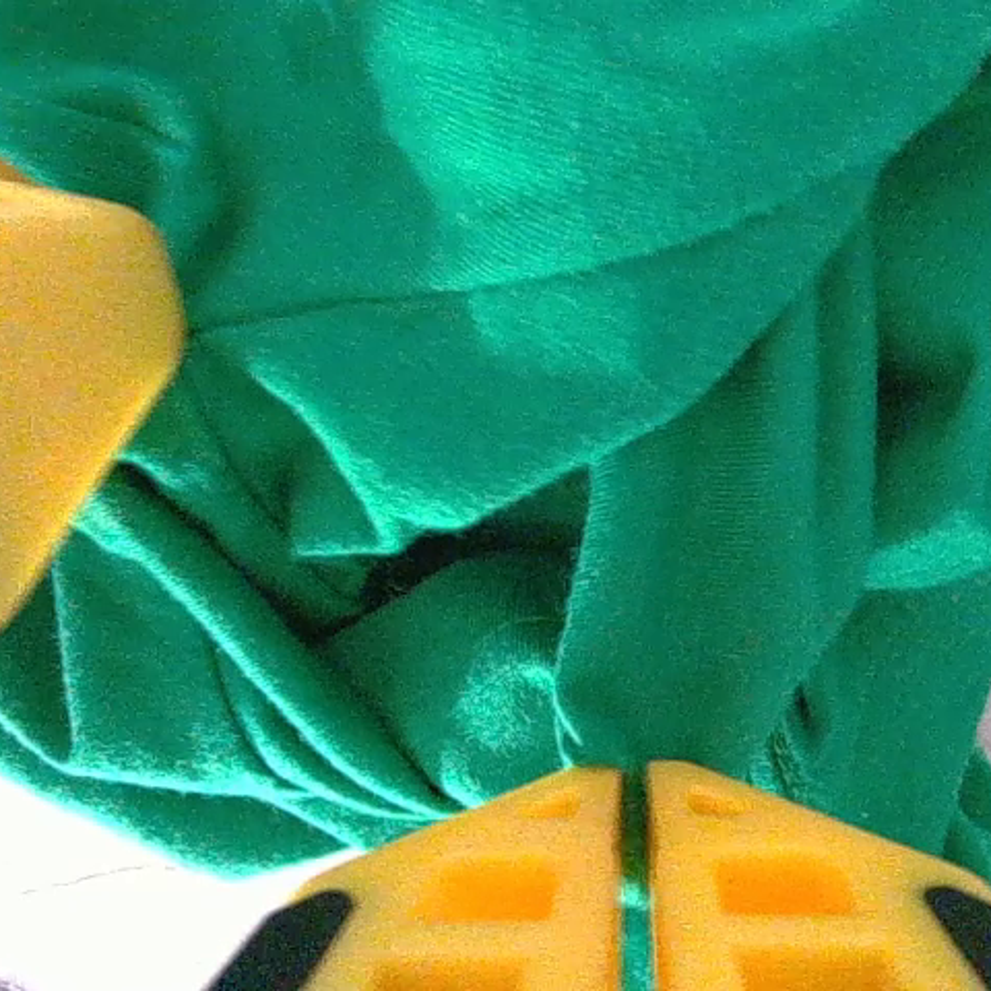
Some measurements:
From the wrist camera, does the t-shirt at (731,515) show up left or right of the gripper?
right
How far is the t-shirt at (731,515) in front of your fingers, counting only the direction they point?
about 1.8cm
